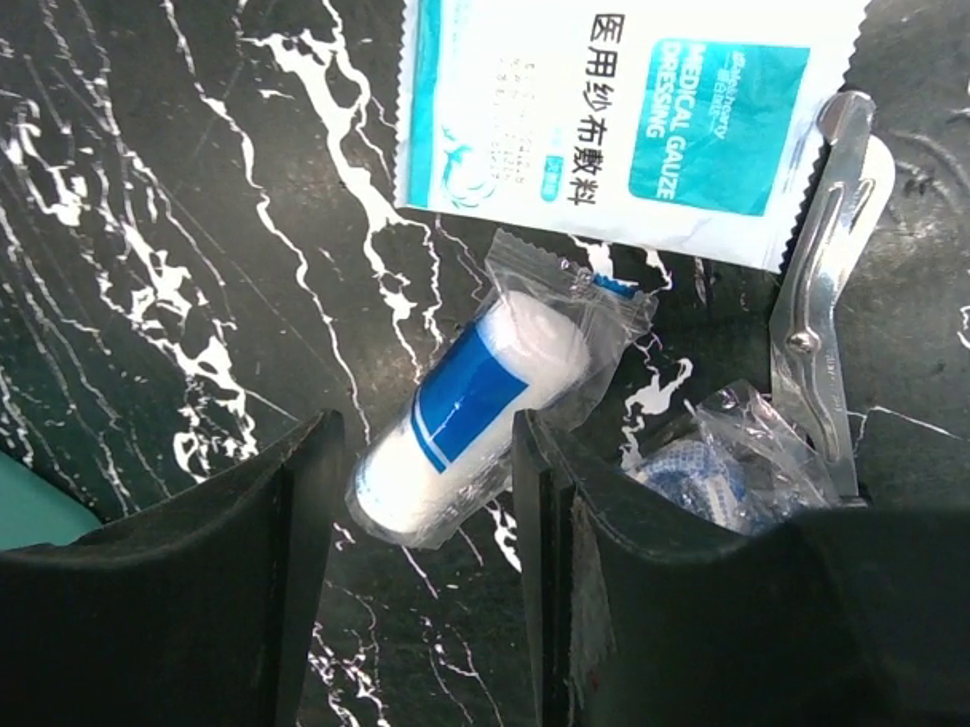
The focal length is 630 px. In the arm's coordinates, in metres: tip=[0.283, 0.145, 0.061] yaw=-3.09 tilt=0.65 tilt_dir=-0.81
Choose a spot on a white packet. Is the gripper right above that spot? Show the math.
White packet: pixel (610, 112)
Going straight down, the gripper lands at: (455, 393)
Offset right in the picture: about 0.028 m
Offset up in the picture: about 0.068 m
Picture right, in the arm's axes = (cos(yaw), sin(yaw)) = (cos(-3.09), sin(-3.09)) = (-0.999, -0.052)
Picture up, in the arm's axes = (-sin(yaw), cos(yaw)) = (0.052, -0.999)
Move = offset right * picture right + offset up * picture up = 0.028 * (-0.999, -0.052) + 0.068 * (0.052, -0.999) = (-0.024, -0.069) m
New position = tip + move = (0.283, 0.145) + (-0.024, -0.069) = (0.259, 0.076) m
Distance to move = sqrt((-0.024)^2 + (-0.069)^2) = 0.073 m
Lined up (within 0.02 m)? 0.073 >= 0.02, so no
